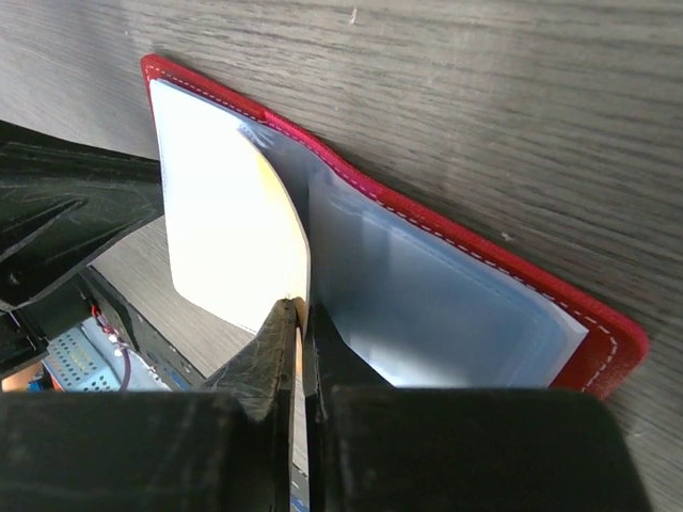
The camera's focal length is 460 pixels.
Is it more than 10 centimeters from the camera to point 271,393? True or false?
False.
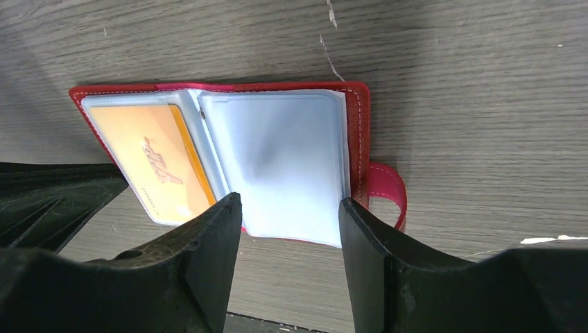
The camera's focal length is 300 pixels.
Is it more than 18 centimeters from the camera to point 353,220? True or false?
False.
